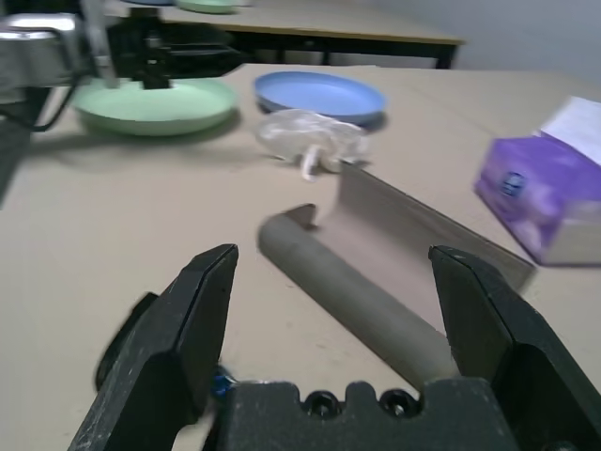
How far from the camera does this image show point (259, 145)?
0.408m

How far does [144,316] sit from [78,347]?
0.134 metres

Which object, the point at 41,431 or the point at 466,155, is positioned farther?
the point at 466,155

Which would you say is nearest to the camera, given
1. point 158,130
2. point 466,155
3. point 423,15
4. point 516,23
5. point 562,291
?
point 562,291

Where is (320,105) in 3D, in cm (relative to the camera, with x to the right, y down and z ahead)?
(3.8, -16.9, 52.4)

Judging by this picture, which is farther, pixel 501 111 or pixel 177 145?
pixel 501 111

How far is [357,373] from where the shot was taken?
0.196 metres

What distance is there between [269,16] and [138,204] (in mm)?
1105

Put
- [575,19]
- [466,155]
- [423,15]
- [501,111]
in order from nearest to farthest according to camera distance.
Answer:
[466,155] < [501,111] < [575,19] < [423,15]

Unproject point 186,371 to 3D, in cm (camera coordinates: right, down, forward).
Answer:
(-2.3, 3.1, 7.9)

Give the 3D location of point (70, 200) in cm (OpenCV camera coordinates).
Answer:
(-17.2, -1.9, 28.4)

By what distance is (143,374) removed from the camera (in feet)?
0.230

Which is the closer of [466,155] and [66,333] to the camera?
[66,333]

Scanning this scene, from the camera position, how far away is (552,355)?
7.1 cm

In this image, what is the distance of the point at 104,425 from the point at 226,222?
9.08 inches

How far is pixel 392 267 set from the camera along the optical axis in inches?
10.53

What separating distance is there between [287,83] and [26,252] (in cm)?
44.4

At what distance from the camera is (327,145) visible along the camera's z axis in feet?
1.188

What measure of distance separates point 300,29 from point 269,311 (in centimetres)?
104.4

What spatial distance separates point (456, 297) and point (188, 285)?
73mm

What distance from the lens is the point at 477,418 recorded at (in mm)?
55

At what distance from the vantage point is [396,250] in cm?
27.8

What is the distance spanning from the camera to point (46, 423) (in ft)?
0.515
